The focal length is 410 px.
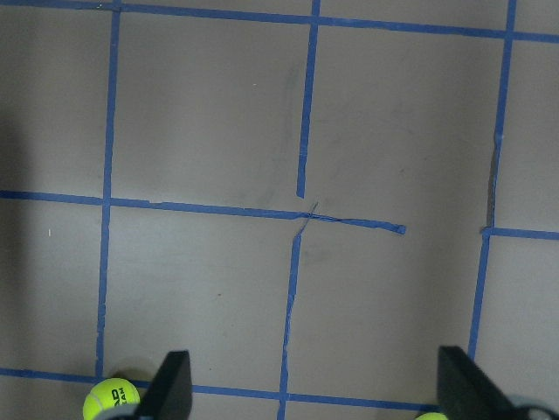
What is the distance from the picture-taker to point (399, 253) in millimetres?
509

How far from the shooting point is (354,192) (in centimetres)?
50.5

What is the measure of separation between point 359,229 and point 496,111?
22.1cm

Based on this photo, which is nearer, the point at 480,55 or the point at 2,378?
the point at 480,55

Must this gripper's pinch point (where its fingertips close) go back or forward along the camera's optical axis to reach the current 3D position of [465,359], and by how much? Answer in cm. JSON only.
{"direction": "back", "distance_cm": 2.8}

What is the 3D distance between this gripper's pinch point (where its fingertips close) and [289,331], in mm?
369

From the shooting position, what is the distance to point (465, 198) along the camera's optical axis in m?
0.503

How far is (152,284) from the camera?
0.515 meters

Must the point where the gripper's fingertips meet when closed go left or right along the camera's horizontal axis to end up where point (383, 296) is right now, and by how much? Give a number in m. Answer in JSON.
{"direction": "right", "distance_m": 0.117}

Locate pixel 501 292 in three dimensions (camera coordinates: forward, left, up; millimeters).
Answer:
(511, -279, -102)

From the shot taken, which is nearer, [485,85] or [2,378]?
[485,85]

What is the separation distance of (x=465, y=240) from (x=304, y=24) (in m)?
0.331

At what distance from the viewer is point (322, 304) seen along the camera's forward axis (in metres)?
0.514

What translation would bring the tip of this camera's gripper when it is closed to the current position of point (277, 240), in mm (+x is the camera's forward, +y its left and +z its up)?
(349, 16, 22)

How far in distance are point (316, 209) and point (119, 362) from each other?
32.1 cm

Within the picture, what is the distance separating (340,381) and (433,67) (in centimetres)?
40.8

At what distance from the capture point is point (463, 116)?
0.497 m

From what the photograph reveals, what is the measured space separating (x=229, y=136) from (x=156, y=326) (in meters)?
0.259

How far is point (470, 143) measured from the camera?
19.64 inches

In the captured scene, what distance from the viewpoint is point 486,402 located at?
0.363 feet

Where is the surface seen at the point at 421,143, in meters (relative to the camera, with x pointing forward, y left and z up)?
(0.500, -0.173, 0.083)

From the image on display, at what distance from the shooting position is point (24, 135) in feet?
1.659

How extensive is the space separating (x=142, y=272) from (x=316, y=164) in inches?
10.15

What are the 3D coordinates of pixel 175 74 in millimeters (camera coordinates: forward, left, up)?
(498, 129, 168)
